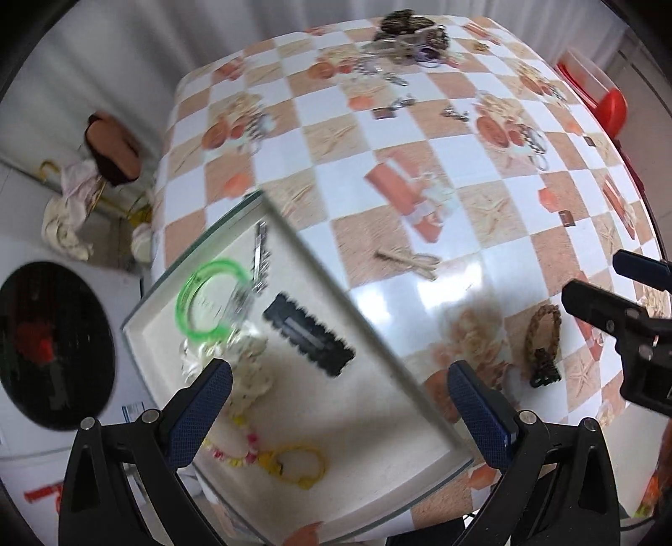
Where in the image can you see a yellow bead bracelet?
(293,462)

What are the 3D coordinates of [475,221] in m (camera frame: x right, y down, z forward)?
(0.129, -0.062, 0.215)

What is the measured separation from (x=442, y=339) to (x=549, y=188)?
0.223 m

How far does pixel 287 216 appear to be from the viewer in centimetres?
23.6

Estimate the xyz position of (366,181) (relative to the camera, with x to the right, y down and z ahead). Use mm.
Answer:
(27, -102, 234)

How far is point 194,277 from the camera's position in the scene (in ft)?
0.704

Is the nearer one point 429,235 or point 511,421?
point 511,421

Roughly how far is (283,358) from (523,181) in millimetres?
306

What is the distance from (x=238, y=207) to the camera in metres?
0.204

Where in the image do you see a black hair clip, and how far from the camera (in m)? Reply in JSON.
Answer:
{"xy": [308, 338], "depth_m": 0.206}

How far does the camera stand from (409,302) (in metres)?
0.211

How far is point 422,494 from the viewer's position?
0.152 meters

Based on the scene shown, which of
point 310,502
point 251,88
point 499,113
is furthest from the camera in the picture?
point 251,88

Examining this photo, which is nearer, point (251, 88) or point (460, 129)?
point (460, 129)

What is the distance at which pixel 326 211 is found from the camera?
0.232m

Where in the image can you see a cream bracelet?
(249, 370)

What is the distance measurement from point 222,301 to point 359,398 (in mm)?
148

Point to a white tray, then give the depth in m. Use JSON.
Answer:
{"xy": [378, 336], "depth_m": 0.194}

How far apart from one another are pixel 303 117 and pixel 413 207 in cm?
17.2

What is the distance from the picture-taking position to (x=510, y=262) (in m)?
0.204

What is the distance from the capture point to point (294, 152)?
0.818 feet

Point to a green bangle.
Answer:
(209, 300)
